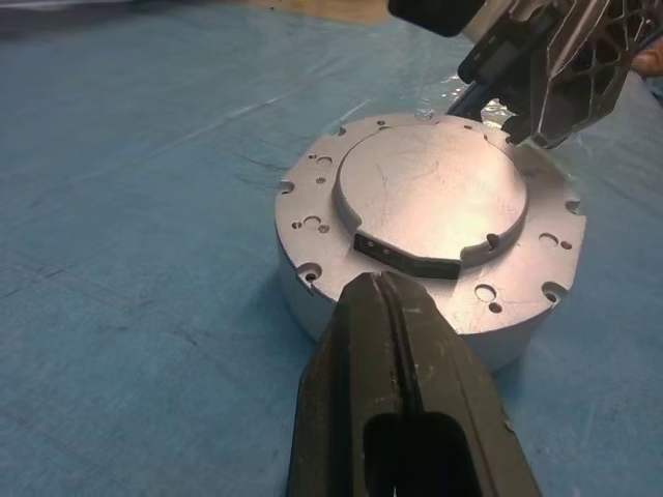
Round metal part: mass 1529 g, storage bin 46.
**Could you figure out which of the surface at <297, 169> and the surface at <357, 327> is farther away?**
the surface at <297, 169>

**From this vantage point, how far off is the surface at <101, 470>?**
approximately 9.5 centimeters

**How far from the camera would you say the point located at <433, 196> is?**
approximately 12.2 centimeters

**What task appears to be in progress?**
Handling a round metal part

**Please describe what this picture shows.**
A round, silver metal part with holes around its rim rests on a blue surface, with a dark gripper finger in the foreground and another mechanical part at the upper right.

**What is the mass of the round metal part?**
1529 g

